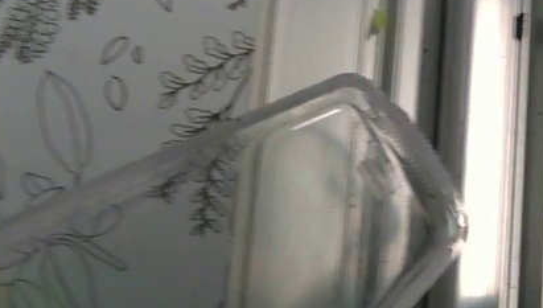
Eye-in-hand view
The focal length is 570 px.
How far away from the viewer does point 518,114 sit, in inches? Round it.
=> Its depth is about 4 inches.
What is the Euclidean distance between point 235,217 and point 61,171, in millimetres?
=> That's roughly 34 millimetres.
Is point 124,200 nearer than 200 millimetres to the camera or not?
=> Yes.
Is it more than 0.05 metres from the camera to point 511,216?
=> Yes.
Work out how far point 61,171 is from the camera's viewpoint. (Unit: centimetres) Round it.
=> It's 12 centimetres away.
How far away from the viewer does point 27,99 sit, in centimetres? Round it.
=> 12 centimetres, roughly.
